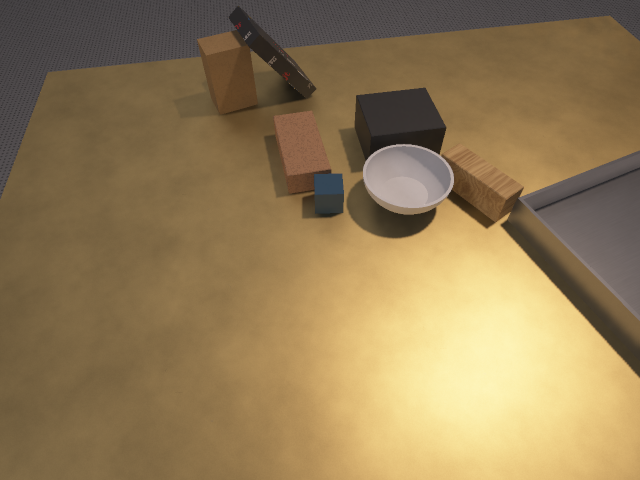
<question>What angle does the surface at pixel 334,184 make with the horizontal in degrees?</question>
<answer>Roughly 0 degrees.</answer>
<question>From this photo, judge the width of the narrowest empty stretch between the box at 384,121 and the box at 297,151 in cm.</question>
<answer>Roughly 5 cm.</answer>
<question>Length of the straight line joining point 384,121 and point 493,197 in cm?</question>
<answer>Roughly 14 cm.</answer>
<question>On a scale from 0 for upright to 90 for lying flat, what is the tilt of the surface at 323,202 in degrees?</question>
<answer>Roughly 0 degrees.</answer>
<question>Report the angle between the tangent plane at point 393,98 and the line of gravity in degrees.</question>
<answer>Roughly 90 degrees.</answer>
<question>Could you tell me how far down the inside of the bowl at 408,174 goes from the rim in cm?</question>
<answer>Roughly 3 cm.</answer>
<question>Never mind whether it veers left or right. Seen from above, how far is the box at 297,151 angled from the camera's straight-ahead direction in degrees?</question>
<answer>Roughly 11 degrees.</answer>
